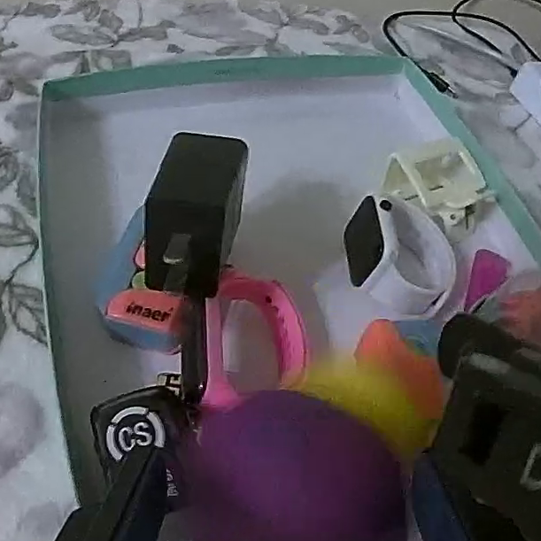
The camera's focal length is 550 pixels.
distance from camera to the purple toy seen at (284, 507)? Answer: 9.4 cm
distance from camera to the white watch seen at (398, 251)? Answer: 22.3 cm
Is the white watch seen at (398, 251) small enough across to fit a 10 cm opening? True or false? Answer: True
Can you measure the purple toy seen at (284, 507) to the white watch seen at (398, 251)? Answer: 15.1 cm
